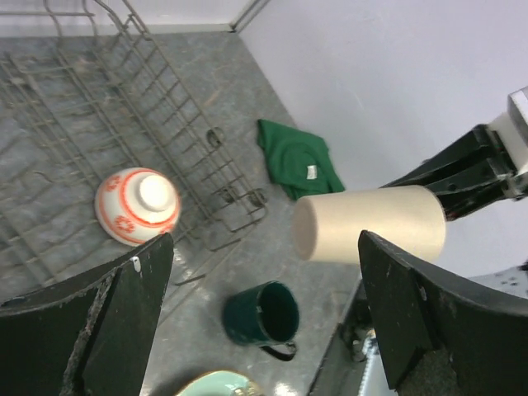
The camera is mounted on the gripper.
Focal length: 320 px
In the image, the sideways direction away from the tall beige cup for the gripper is left.
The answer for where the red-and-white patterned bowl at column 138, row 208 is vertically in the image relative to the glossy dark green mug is up.
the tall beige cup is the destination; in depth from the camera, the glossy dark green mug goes closer
